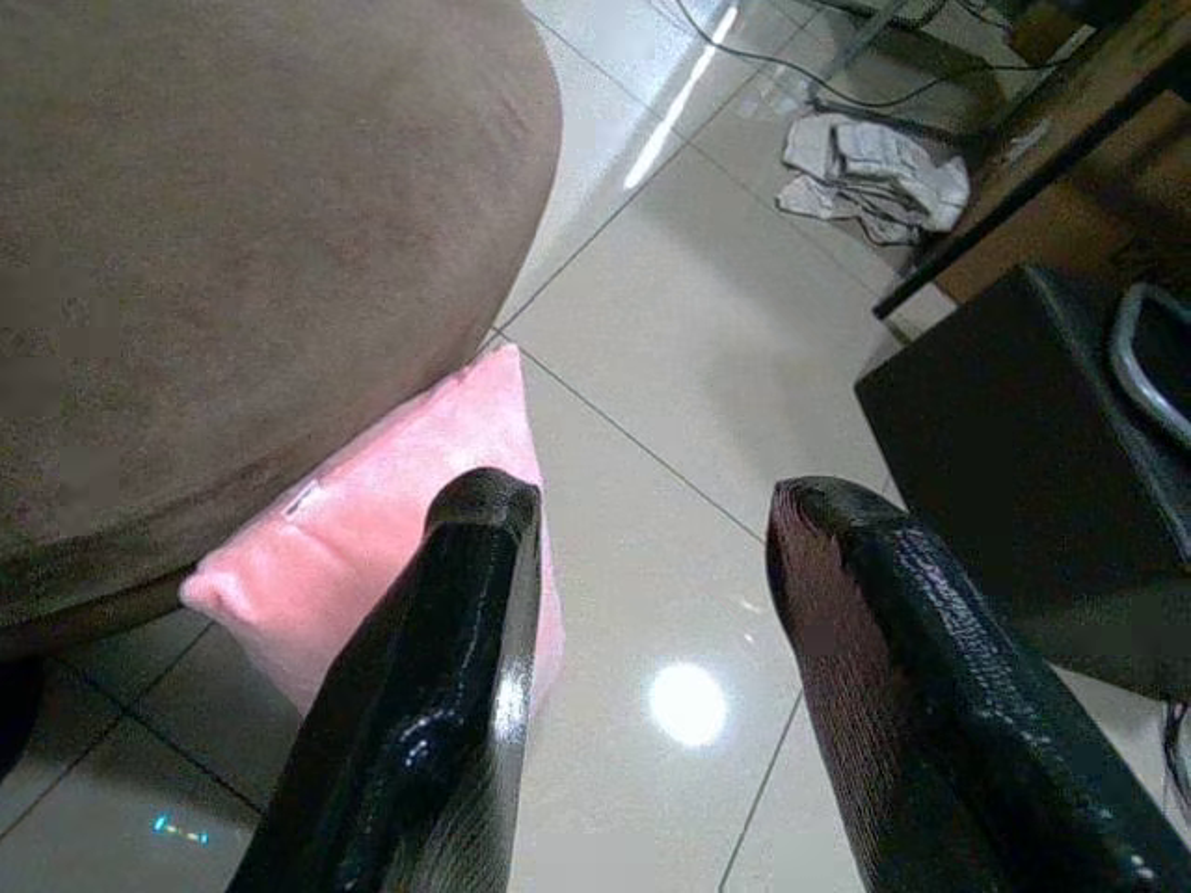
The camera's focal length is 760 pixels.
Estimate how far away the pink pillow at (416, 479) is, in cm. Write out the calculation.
Actual span: about 25.3 cm
Edges: (243, 646), (521, 379)
Span in pixels = sqrt((521 - 243)^2 + (646 - 379)^2) = 385 px
Distance = focal length * actual span / span in pixels = 760 * 25.3 / 385 = 49.9 cm
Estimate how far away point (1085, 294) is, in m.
0.914
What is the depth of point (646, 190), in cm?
117.4
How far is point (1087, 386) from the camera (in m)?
0.850
